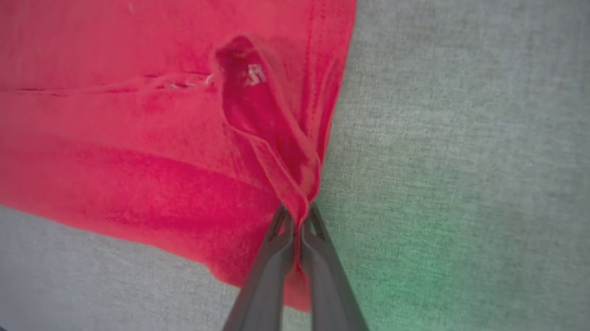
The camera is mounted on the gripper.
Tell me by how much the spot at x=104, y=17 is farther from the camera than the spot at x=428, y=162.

The camera's distance to the spot at x=104, y=17 is greater than its distance to the spot at x=428, y=162 by 1.2 inches.

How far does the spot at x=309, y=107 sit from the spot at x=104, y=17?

The vector from the spot at x=104, y=17 to the spot at x=309, y=107 has a length of 4.7 inches.

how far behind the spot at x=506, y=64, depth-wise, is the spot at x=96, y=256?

Along the viewing axis, the spot at x=96, y=256 lies beyond the spot at x=506, y=64 by 1.8 inches.

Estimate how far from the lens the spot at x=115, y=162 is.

From the viewpoint of this photo, the spot at x=115, y=162 is 4.7 inches away.

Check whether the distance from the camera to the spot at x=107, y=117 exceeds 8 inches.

no

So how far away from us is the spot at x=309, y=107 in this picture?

From the viewpoint of this photo, the spot at x=309, y=107 is 3.8 inches away.

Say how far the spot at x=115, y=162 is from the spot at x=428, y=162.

In the real scene, the spot at x=115, y=162 and the spot at x=428, y=162 are separated by 5.9 inches, point to point.

